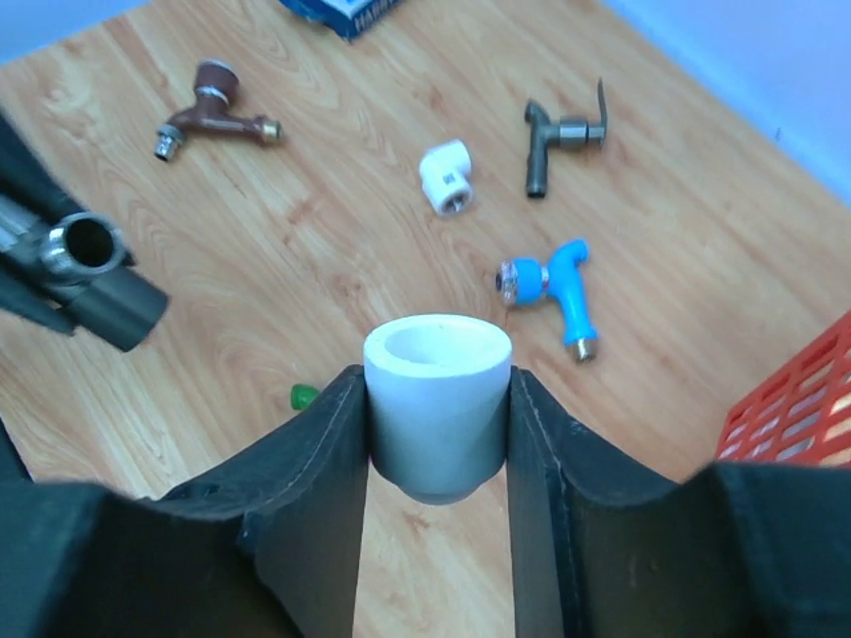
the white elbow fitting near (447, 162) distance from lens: 49.8 cm
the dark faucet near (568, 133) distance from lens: 53.3 cm
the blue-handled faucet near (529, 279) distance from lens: 45.7 cm
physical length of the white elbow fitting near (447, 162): 6.0 cm
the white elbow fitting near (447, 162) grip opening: 4.0 cm
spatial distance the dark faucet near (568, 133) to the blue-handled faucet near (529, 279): 16.8 cm
